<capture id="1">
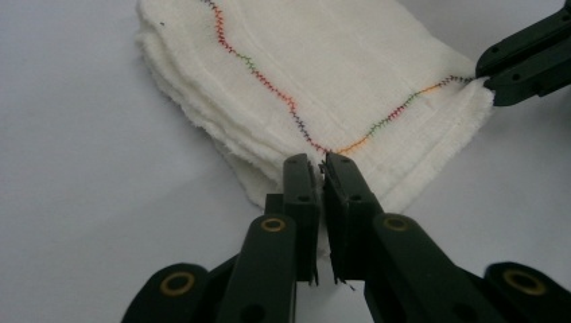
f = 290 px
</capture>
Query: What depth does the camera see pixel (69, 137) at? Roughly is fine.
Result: 11 cm
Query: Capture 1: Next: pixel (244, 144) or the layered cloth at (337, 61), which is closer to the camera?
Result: Pixel (244, 144)
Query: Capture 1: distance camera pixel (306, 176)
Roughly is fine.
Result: 9 cm
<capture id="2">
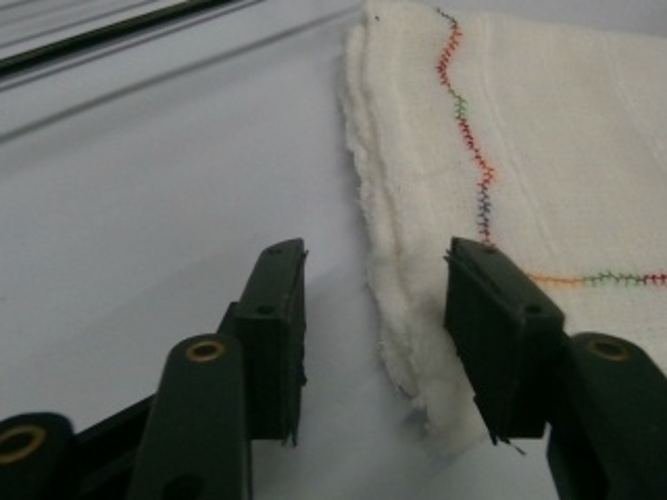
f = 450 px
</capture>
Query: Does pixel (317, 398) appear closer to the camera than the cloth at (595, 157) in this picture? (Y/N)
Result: Y
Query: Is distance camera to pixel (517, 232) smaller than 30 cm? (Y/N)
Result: Y
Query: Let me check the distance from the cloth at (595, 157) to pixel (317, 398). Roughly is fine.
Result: 11 cm
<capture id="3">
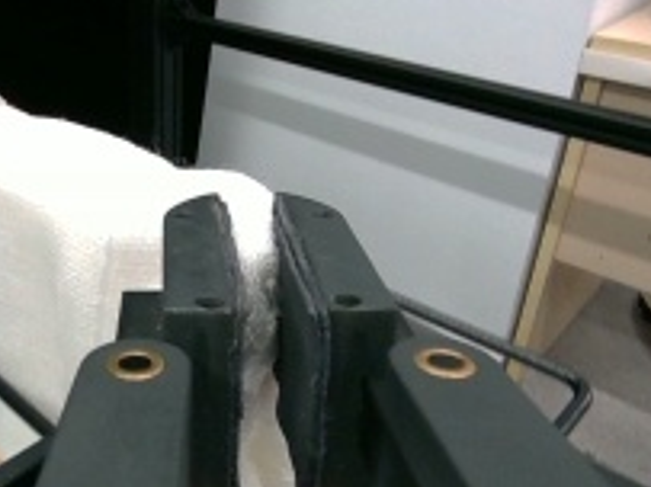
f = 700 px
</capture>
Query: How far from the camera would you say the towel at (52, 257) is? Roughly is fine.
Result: 14 cm
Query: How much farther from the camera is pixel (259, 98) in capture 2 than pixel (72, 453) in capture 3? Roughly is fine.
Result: 10 cm
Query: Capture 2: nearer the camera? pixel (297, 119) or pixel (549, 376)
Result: Pixel (549, 376)
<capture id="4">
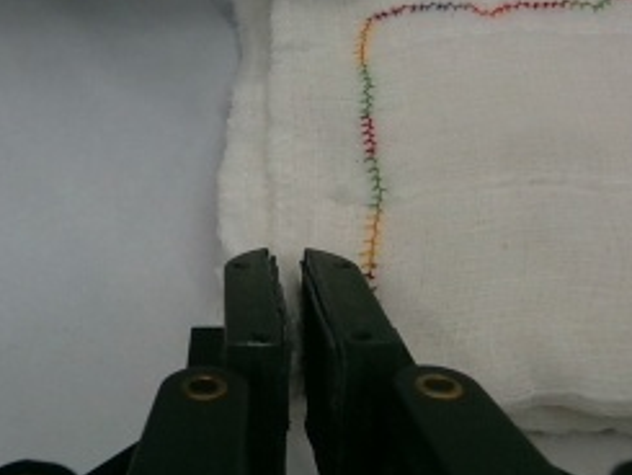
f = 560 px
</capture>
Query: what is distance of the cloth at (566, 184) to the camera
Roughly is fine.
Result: 11 cm
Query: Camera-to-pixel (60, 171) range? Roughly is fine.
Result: 15 cm
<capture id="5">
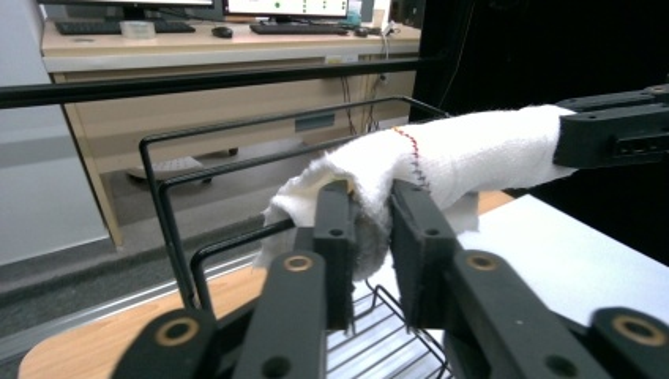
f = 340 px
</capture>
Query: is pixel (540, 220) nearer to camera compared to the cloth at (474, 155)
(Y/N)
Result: N
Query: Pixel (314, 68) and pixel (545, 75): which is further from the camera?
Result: Pixel (545, 75)
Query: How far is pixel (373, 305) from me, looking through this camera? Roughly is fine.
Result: 42 cm
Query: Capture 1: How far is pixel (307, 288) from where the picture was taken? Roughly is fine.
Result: 11 cm
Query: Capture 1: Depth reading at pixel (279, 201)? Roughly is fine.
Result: 9 cm
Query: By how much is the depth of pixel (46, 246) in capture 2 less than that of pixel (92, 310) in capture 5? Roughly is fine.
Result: 98 cm
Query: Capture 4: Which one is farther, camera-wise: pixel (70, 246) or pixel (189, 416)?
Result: Pixel (70, 246)
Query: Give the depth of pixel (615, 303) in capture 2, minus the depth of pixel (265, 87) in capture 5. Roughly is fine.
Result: -128 cm
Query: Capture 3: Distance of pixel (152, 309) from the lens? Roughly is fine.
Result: 9 cm
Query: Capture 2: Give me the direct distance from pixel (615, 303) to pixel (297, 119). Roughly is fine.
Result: 11 cm
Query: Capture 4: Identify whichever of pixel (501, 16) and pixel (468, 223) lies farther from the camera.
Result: Pixel (501, 16)
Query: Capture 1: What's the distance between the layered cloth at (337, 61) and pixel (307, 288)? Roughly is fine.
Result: 10 cm
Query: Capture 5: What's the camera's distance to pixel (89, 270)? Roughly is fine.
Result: 124 cm
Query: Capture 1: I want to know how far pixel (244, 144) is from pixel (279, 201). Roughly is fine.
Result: 3 cm
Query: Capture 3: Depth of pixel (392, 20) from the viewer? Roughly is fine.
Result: 134 cm
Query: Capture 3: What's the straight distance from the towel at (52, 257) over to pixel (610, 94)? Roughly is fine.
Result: 121 cm
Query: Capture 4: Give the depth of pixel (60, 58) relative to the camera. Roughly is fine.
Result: 17 cm
